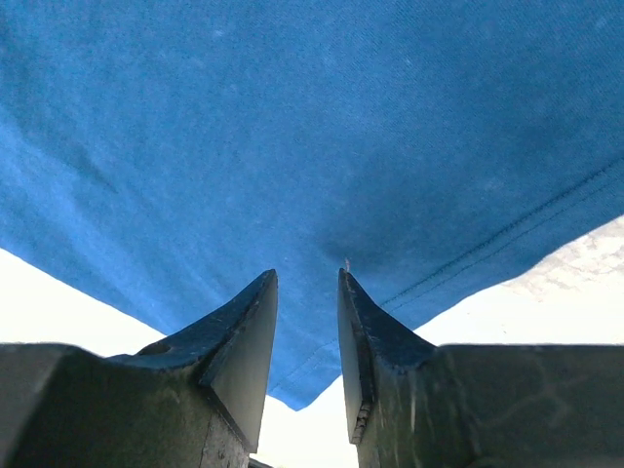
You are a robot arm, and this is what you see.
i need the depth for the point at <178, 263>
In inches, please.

7.7 inches or so.

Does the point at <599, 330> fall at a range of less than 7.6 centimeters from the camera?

no

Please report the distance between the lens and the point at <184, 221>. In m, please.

The camera is 0.178 meters from the point at <184, 221>.

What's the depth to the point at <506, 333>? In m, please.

Its depth is about 0.193 meters.

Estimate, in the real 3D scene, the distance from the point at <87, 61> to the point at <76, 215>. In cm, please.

I'd say 8.2 centimeters.

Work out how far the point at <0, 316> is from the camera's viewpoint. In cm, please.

I'd estimate 26.0 centimeters.

